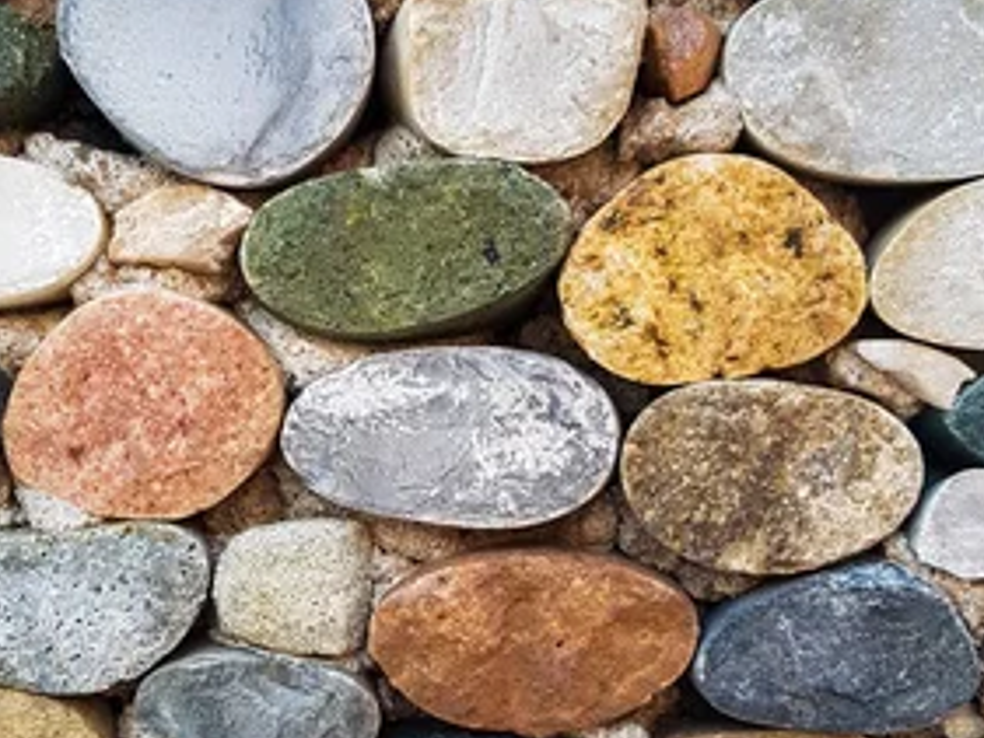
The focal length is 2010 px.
Find the distance between the point at column 653, row 316 and the camera. Answer in a sentence.
From the look of it, the point at column 653, row 316 is 0.980 m from the camera.

what's the real distance the gray stone at column 456, row 435 to the reddish brown stone at column 534, row 641
Answer in a sentence.
The estimated distance from the reddish brown stone at column 534, row 641 to the gray stone at column 456, row 435 is 0.111 m.

I'd like the distance from the camera to the reddish brown stone at column 534, row 641. Answer in a sentence.
From the lens, the reddish brown stone at column 534, row 641 is about 0.999 m away.

Tell me the distance between the camera and the gray stone at column 456, row 435. Answer in a sentence.
The camera sees the gray stone at column 456, row 435 at a depth of 0.979 m.

Find the depth of the point at column 22, row 211. Answer in a sentence.
Looking through the camera, the point at column 22, row 211 is about 0.988 m away.

